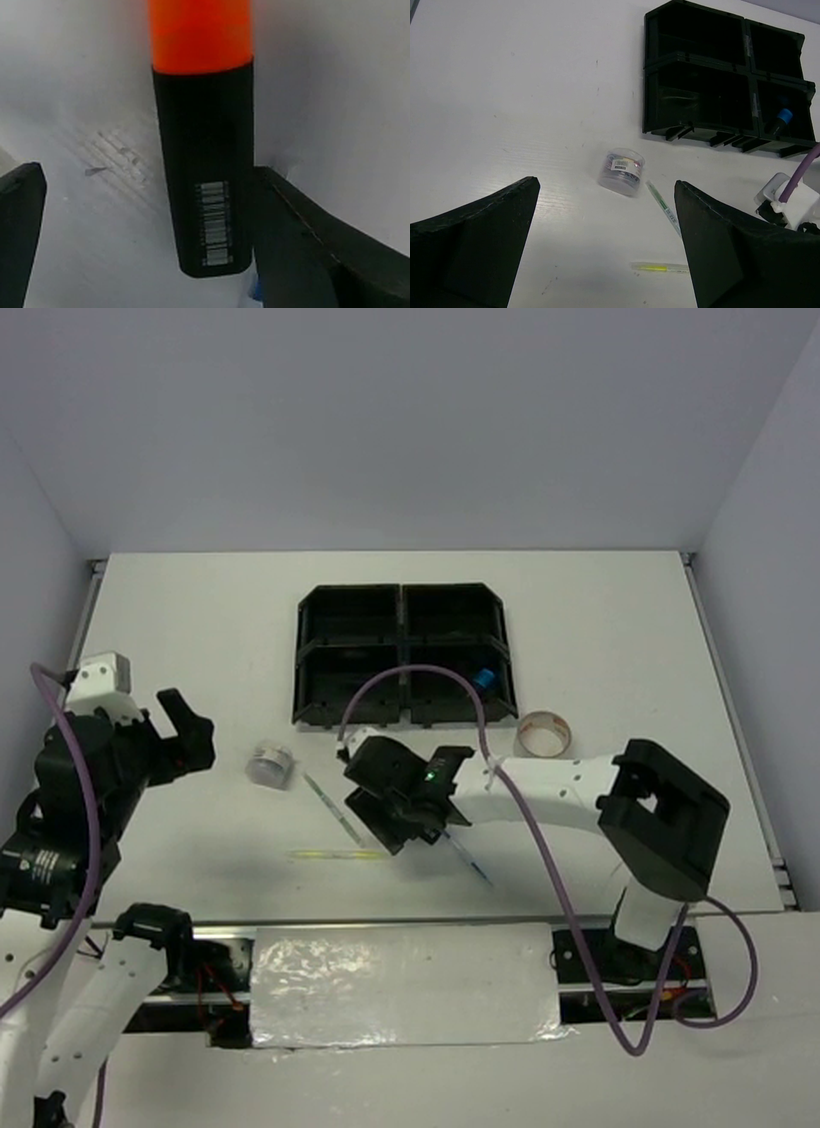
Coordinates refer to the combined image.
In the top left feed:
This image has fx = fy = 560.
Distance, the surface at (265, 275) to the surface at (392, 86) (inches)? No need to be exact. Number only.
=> 3
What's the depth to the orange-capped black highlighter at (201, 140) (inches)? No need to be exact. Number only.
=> 6
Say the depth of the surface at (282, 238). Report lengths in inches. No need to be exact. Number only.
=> 4
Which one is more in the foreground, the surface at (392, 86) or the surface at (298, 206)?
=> surface at (298, 206)
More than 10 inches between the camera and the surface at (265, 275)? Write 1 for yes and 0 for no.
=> 0
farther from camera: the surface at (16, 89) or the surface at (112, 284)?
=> surface at (112, 284)
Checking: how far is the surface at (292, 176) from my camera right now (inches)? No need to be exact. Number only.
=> 7
